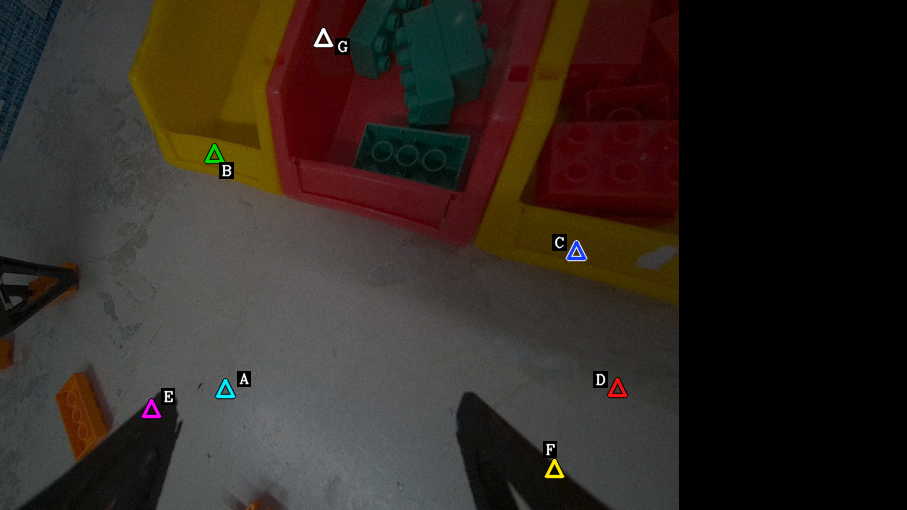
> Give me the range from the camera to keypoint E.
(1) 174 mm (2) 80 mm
2
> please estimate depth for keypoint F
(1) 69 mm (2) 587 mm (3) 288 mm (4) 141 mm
1
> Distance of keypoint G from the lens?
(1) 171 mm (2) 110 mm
1
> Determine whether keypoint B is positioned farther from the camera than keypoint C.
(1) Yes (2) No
1
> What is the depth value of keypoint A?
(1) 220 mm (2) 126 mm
1
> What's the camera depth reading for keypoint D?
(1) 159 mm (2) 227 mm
1
